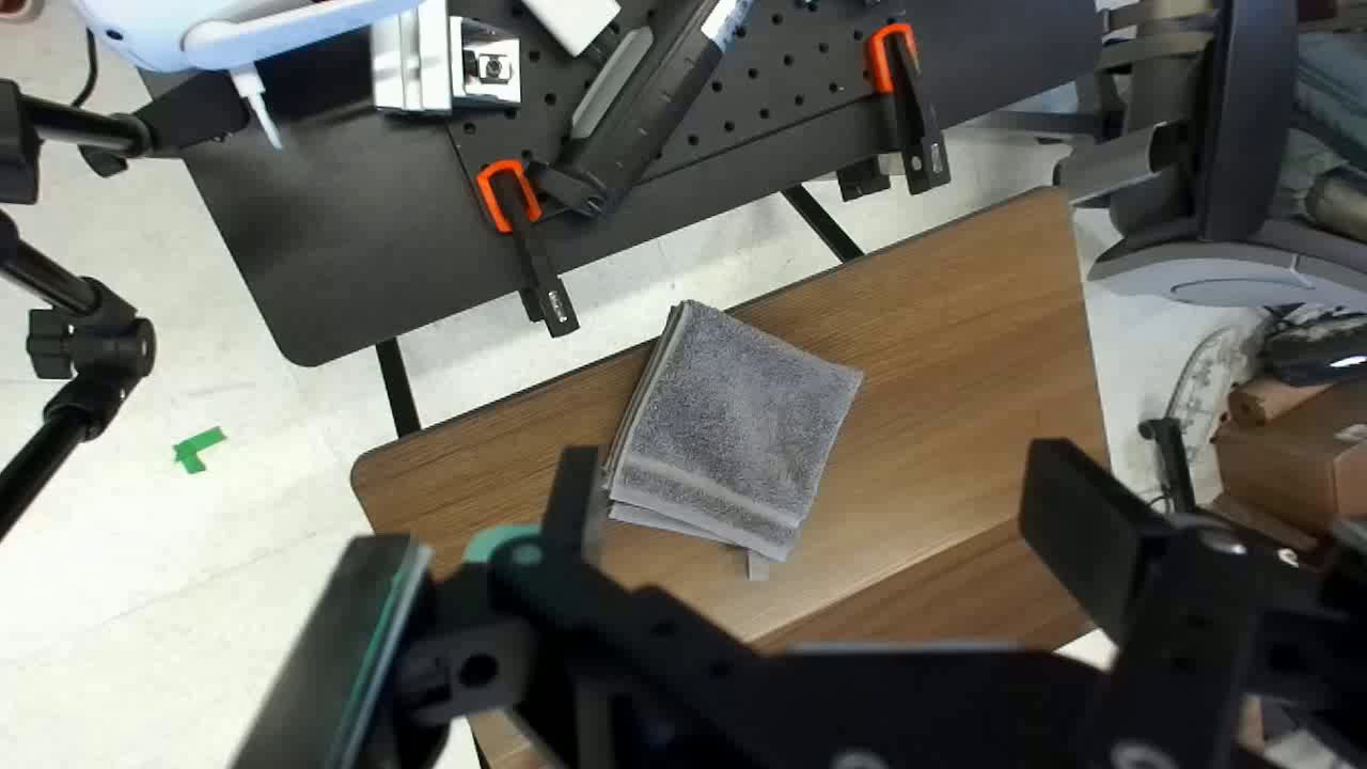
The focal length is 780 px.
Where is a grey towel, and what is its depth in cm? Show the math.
Position in the image: (738, 409)
Endpoints: (692, 525), (768, 334)
Size in the image = sqrt((768 - 692)^2 + (525 - 334)^2) = 206 px
Real size ≈ 16.8 cm
Distance from the camera = focal length * real size / size in the image = 780 * 16.8 / 206 = 63.6 cm
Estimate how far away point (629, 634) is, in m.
0.089
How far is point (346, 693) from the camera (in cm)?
8.6
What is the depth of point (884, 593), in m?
0.753
